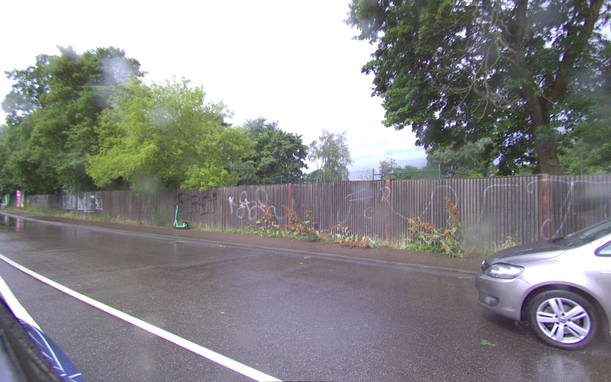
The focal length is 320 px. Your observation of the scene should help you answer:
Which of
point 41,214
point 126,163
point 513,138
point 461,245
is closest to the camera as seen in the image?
point 461,245

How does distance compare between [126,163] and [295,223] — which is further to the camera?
[126,163]

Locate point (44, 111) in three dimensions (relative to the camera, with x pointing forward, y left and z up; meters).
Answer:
(24.43, 19.73, 5.83)

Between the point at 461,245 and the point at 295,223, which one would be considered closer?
the point at 461,245

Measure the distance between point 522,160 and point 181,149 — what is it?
20.1 meters

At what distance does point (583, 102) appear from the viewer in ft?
40.2

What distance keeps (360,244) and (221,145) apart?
37.1 ft

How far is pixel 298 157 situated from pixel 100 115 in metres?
53.4

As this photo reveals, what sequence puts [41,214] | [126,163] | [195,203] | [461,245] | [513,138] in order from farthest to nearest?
[41,214] → [513,138] → [195,203] → [126,163] → [461,245]

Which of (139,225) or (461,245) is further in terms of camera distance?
(139,225)

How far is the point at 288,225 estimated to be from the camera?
12.5 m

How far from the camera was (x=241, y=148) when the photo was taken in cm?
2141

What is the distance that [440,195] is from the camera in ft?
30.2

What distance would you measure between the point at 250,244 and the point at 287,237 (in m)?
2.38

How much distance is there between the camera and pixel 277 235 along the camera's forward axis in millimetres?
12219

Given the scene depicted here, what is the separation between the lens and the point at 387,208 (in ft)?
33.2

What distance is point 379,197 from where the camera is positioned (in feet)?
33.8

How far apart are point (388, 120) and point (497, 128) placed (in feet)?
16.0

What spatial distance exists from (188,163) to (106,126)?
5347mm

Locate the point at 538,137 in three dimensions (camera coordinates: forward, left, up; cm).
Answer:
(1532, -1147, 245)

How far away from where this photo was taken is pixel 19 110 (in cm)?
2741

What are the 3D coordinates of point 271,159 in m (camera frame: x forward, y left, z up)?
(62.87, 5.73, 5.87)

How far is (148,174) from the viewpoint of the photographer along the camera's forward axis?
16.1 metres
